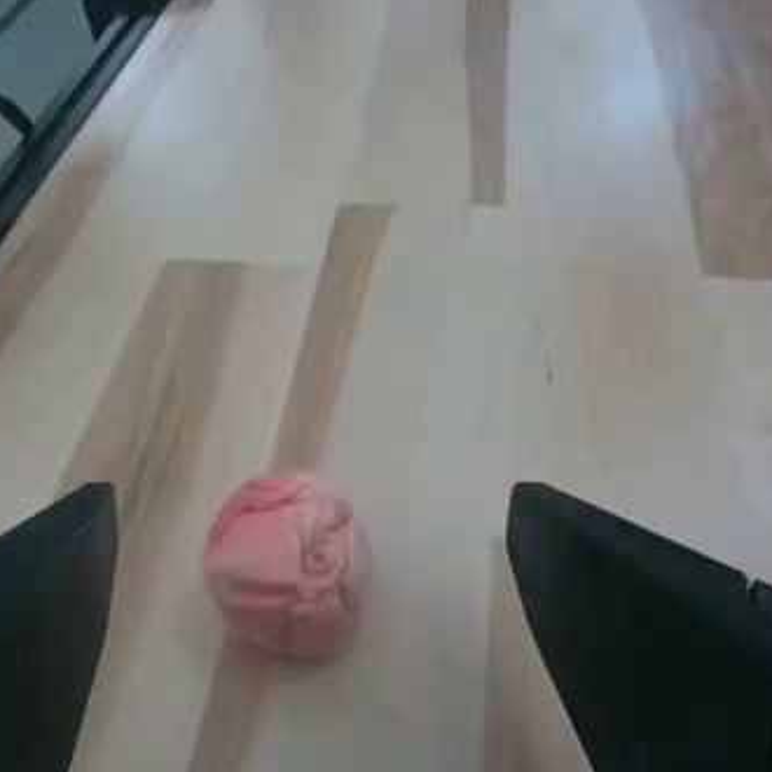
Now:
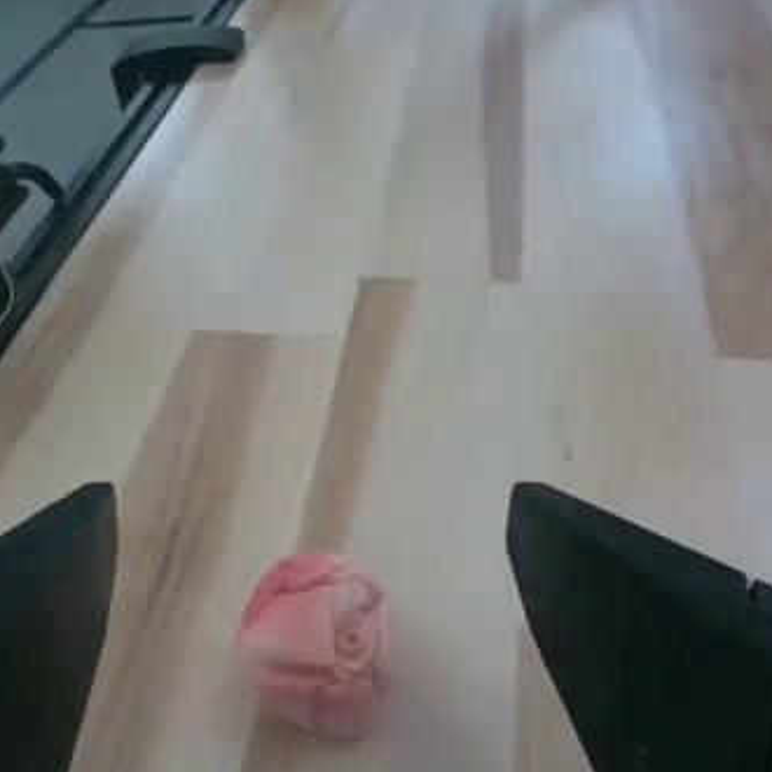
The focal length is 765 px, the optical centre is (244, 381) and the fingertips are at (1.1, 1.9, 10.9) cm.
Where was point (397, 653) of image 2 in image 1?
[366, 570]
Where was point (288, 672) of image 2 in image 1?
[256, 593]
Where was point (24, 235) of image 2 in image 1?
out of view
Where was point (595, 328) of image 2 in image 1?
[578, 250]
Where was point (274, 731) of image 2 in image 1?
[242, 653]
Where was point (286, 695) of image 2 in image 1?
[254, 617]
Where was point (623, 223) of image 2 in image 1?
[609, 144]
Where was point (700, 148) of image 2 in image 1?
[690, 68]
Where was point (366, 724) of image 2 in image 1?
[336, 644]
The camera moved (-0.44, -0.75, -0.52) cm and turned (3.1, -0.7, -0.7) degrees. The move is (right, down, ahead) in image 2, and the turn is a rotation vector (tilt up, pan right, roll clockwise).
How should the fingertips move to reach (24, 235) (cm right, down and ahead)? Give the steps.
In image 1: out of view, so can't triangulate
Depth by eye: about 24.9 cm
Right of the camera = (x - centre x) * depth / focal length = (24 - 244) * 24.9 / 765 = -7.2 cm
Down from the camera = (y - centre y) * depth / focal length = (235 - 381) * 24.9 / 765 = -4.8 cm
From the fingertips = (right, down, depth) - fingertips = (-7.2, -4.8, 24.9) - (1.1, 1.9, 10.9) = (-8.3, -6.7, 14.0) cm
Between the fingers? no
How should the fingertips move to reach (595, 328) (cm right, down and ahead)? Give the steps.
In image 1: (578, 250)
Lens distortion: small
With the camera's turn undone = (578, 250) rotated by (-3.1, 0.7, 0.7) degrees = (588, 296)
Disparity in y = 296 - 328 = -32 px
Pixels from centre = 296 - 381 = -85 px
Depth = (focal length * move down - pixels from centre * move ahead) / disparity = (765 * (-0.75) - (-85) * (-0.52)) / (-32) = (-573.75 - 44.2) / (-32) = -617.95 / (-32) = 19.3 cm
Right of the camera = (x - centre x) * depth / focal length = (595 - 244) * 19.3 / 765 = 8.9 cm
Down from the camera = (y - centre y) * depth / focal length = (328 - 381) * 19.3 / 765 = -1.3 cm
From the fingertips = (right, down, depth) - fingertips = (8.9, -1.3, 19.3) - (1.1, 1.9, 10.9) = (7.8, -3.2, 8.4) cm
Between the fingers? no
